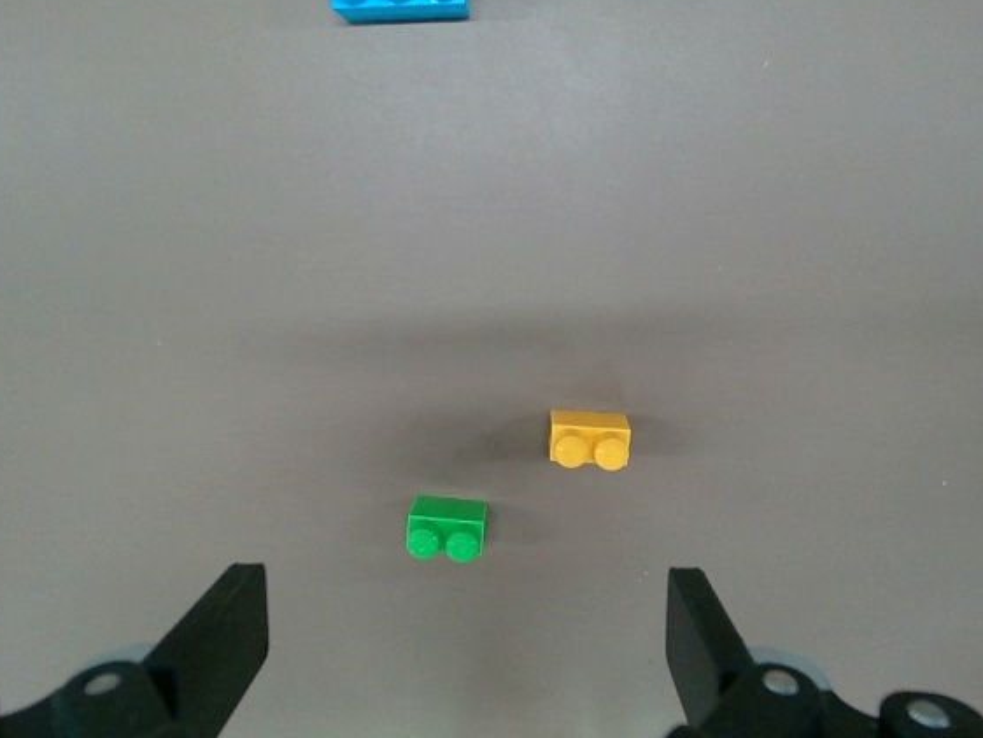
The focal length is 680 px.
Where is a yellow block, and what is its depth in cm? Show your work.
Location: (584, 435)
Opposite edges: (550, 437), (629, 443)
Apparent size = √((629 − 550)² + (443 − 437)²) = 79 px
Physical size ≈ 6.1 cm
Distance = focal length × physical size / apparent size = 680 × 6.1 / 79 = 52.5 cm
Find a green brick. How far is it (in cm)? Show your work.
Location: (447, 526)
Opposite edges: (409, 525), (484, 533)
Apparent size = √((484 − 409)² + (533 − 525)²) = 75 px
Physical size ≈ 6.1 cm
Distance = focal length × physical size / apparent size = 680 × 6.1 / 75 = 55.3 cm
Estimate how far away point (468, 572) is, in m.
0.601
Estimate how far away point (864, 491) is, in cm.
58.1
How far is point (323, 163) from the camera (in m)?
0.527
